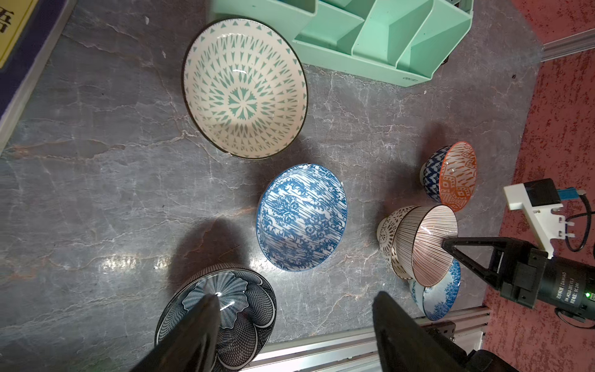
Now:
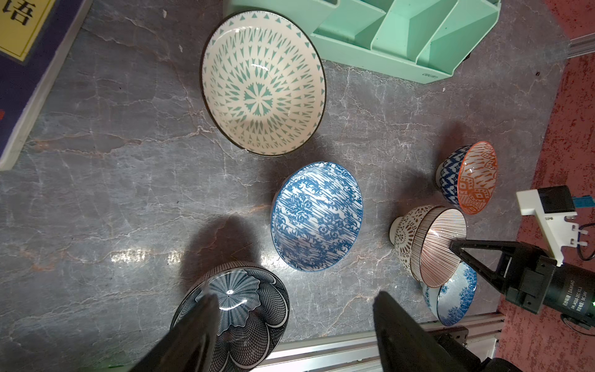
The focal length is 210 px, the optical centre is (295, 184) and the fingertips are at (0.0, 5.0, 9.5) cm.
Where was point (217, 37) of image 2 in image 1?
[198, 44]
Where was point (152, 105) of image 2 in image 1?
[136, 110]
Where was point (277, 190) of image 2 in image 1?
[263, 192]
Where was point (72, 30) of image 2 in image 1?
[52, 36]
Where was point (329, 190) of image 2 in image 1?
[315, 191]
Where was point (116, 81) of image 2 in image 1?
[99, 87]
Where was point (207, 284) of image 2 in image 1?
[193, 286]
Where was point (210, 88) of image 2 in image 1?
[192, 93]
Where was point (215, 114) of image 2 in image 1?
[198, 119]
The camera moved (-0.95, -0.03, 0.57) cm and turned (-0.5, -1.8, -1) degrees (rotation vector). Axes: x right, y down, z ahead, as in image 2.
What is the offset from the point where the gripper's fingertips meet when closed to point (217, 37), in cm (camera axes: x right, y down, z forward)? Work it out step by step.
Same point in image 1: (198, 44)
Lens distortion: small
Without the rotation = (198, 44) rotated by (0.5, 1.8, 1) degrees = (208, 42)
Shift in x = 208 - 217 = -9 px, too small to triangulate
Depth: about 16.7 cm
Right of the camera: about -6.2 cm
Down from the camera: about -11.0 cm
From the fingertips = (right, down, depth) - fingertips = (-6.2, -11.0, 16.7) - (0.0, 5.0, 9.5) = (-6.2, -16.0, 7.2) cm
If I closed now, would that point be between the fingertips? no
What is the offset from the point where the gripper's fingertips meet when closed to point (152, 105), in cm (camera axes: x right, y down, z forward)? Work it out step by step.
Same point in image 1: (136, 110)
Lens distortion: small
Without the rotation = (136, 110) rotated by (0.5, 1.8, 1) degrees = (147, 107)
Shift in x = 147 - 152 = -5 px, too small to triangulate
Depth: about 20.2 cm
Right of the camera: about -13.8 cm
Down from the camera: about -7.2 cm
From the fingertips = (right, down, depth) - fingertips = (-13.8, -7.2, 20.2) - (0.0, 5.0, 9.5) = (-13.8, -12.2, 10.7) cm
If I closed now, would that point be between the fingertips? no
